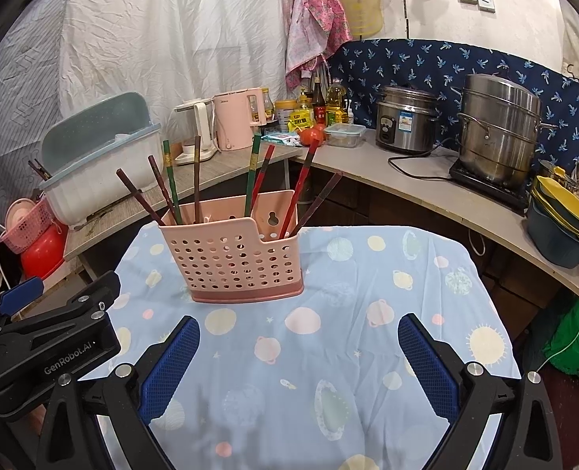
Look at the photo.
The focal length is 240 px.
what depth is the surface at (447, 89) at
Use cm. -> 76.0
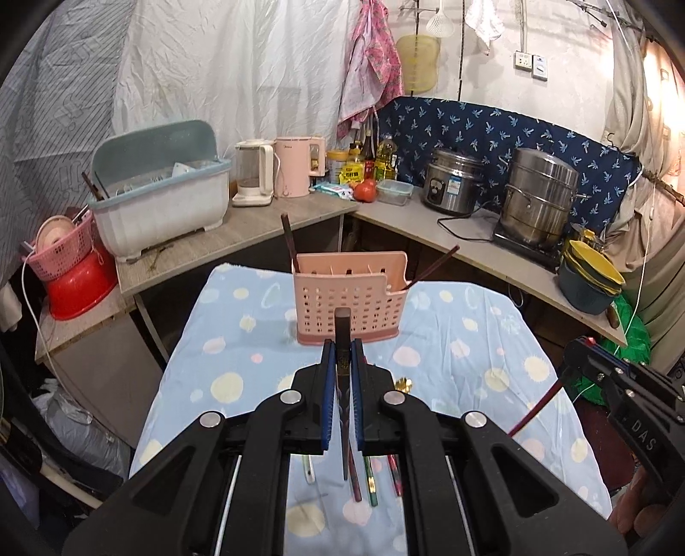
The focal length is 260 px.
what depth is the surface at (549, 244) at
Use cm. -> 72.7
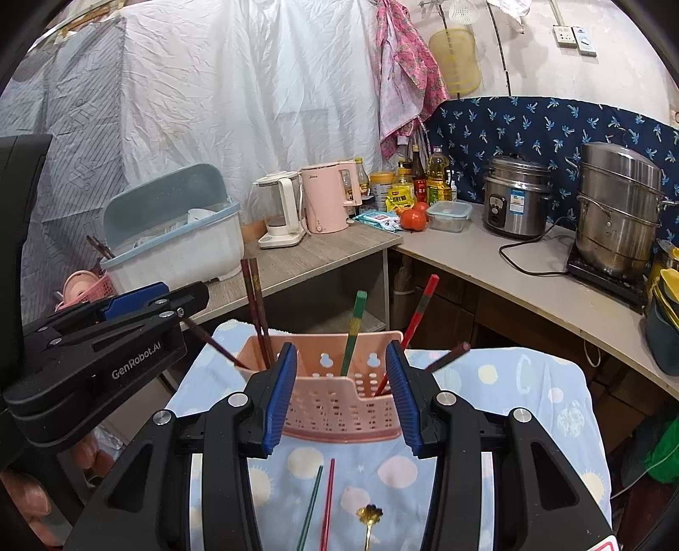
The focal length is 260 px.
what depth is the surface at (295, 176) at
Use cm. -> 77.8
